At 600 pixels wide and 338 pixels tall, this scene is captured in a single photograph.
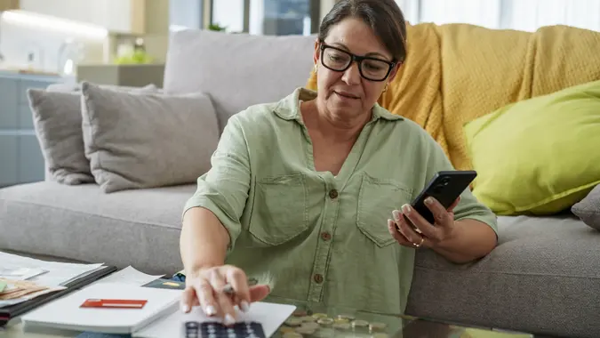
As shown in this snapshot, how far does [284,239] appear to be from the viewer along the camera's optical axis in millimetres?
1250

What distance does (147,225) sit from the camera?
1706mm

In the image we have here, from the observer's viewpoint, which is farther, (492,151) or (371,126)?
(492,151)

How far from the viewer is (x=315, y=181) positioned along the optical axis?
1.26 meters

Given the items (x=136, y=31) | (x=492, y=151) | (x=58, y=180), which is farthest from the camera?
(x=136, y=31)

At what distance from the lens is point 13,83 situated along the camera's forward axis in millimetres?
4145

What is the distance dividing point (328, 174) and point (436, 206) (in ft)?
0.86

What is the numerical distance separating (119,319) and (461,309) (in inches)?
30.6

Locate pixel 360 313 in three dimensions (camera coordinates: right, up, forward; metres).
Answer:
(0.09, -0.21, 0.94)

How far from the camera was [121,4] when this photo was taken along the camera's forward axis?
529 centimetres

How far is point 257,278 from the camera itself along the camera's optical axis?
48.9 inches

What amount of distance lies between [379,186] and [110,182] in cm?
95

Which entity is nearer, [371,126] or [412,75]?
[371,126]

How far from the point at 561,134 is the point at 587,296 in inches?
18.6

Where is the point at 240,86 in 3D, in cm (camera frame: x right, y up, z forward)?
(-20, 28, 222)

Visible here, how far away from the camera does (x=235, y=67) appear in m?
2.23

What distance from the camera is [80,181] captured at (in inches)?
79.6

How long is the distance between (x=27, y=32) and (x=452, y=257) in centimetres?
447

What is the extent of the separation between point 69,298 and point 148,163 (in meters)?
1.09

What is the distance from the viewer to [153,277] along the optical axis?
1114 mm

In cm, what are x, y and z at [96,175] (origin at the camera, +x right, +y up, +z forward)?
(-62, -2, 196)

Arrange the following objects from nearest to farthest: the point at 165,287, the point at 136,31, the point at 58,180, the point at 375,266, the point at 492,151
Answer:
1. the point at 165,287
2. the point at 375,266
3. the point at 492,151
4. the point at 58,180
5. the point at 136,31

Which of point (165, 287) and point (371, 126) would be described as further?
point (371, 126)
